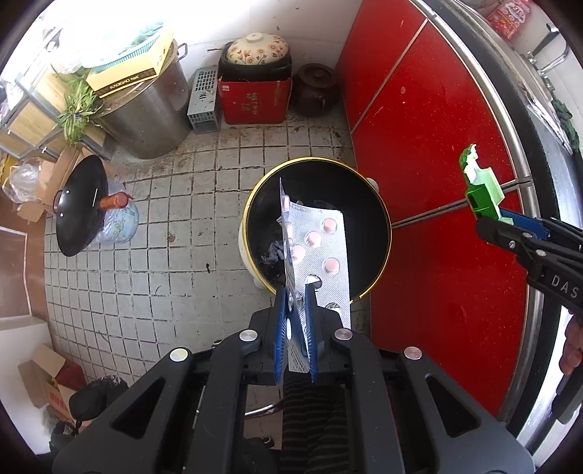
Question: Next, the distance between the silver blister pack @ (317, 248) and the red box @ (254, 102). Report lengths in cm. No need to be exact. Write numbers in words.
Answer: seventy-nine centimetres

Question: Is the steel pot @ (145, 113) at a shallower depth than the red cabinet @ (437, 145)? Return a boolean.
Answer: false

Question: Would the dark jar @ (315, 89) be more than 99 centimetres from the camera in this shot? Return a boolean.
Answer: false

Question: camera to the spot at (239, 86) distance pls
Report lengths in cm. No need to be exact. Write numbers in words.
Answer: sixty-two centimetres

